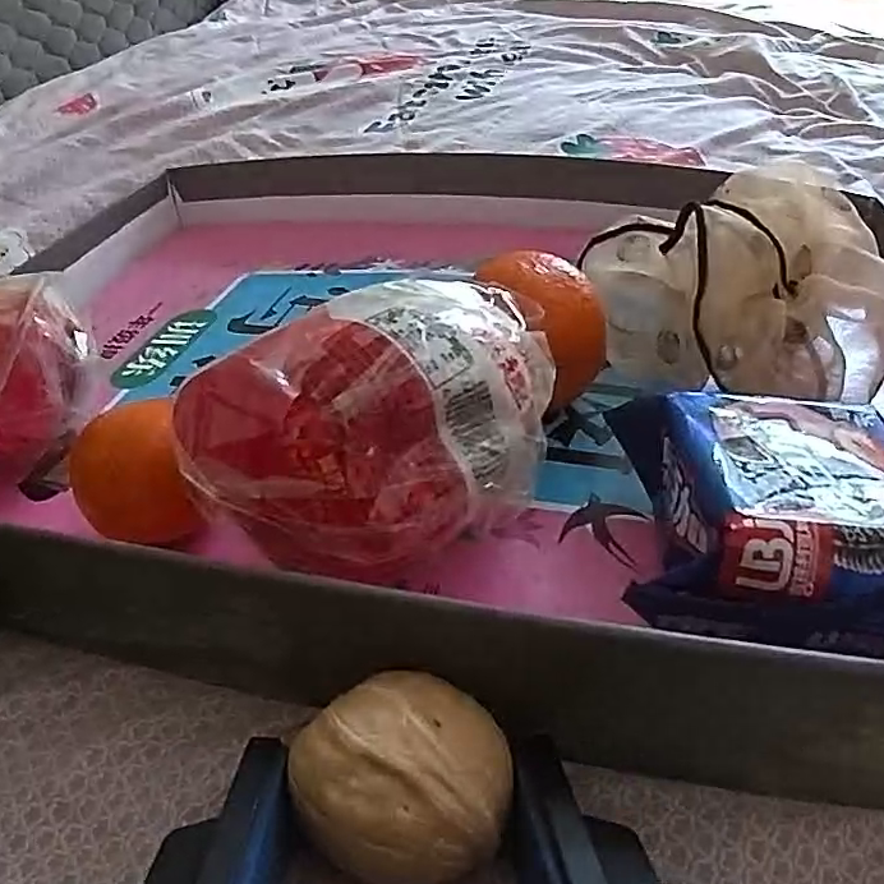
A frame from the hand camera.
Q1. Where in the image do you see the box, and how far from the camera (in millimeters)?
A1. <668, 687>, 109 mm

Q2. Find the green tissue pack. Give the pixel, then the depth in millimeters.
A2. Green tissue pack not visible

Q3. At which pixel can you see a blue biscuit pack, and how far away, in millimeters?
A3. <796, 521>, 116 mm

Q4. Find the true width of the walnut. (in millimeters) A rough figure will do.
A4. Roughly 32 mm

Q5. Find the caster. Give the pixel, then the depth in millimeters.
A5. Not in this picture

